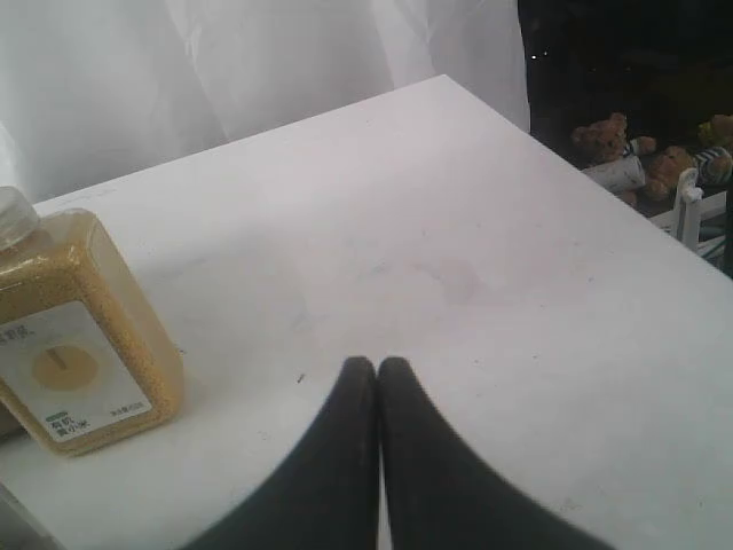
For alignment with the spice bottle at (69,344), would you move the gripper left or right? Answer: Pretty sure it's left.
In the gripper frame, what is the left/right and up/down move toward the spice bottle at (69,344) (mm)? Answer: You'd move 156 mm to the left and 77 mm down.
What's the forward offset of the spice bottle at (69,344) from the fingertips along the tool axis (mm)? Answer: It's 165 mm.
